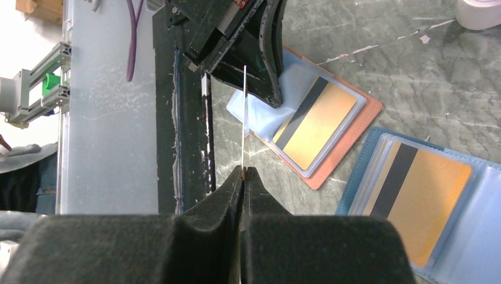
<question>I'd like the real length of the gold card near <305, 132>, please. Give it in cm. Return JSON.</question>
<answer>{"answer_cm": 8.7}</answer>
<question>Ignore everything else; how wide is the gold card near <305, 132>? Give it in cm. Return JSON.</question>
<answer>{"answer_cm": 4.5}</answer>
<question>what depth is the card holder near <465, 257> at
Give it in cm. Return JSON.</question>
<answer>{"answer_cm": 18.3}</answer>
